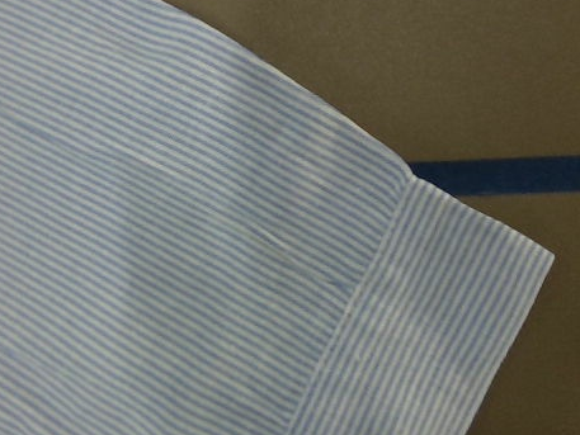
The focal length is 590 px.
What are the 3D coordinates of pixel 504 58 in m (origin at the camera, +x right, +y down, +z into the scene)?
(0.059, -0.044, 0.157)

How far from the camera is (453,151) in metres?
0.160

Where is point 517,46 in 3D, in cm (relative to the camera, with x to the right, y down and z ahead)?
(6.3, -4.7, 15.7)

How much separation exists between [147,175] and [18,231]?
4.3cm

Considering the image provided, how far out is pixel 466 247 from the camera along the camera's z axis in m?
0.158

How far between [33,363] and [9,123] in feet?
0.233

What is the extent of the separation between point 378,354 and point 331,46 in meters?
0.087

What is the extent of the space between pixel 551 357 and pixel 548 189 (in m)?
0.045

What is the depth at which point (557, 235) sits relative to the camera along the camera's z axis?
0.156 m

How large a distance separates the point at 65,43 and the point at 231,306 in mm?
92

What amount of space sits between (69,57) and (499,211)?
0.132m

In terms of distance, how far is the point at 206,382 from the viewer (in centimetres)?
17.0

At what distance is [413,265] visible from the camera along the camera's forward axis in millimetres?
162

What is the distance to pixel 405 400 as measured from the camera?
0.161m

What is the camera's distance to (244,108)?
16.7cm

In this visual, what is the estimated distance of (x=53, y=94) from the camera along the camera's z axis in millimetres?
175

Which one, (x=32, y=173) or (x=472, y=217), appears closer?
(x=472, y=217)

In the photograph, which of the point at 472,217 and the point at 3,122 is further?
the point at 3,122

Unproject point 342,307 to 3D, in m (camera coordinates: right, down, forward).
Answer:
(0.015, 0.025, 0.164)

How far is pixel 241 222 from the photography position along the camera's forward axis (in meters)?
0.168
